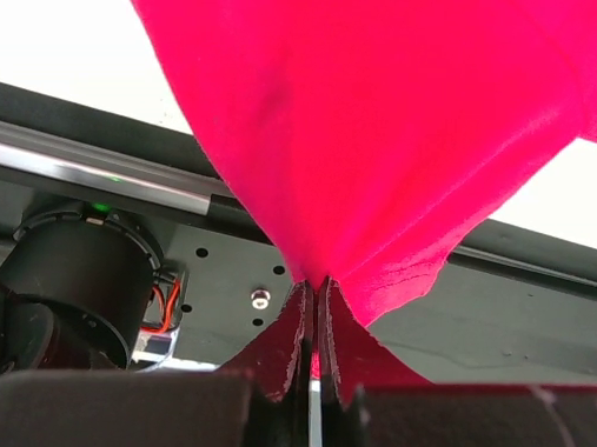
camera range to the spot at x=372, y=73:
17 centimetres
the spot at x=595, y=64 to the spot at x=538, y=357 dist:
21 centimetres
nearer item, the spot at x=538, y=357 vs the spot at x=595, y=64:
the spot at x=595, y=64
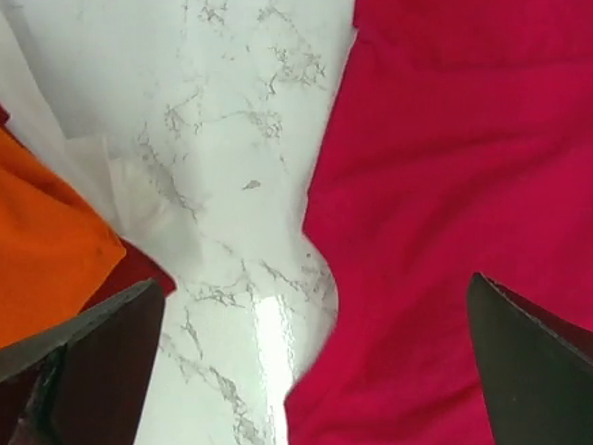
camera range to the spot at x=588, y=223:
34 centimetres
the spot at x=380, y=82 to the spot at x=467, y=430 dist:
24 centimetres
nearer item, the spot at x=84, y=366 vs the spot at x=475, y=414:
the spot at x=84, y=366
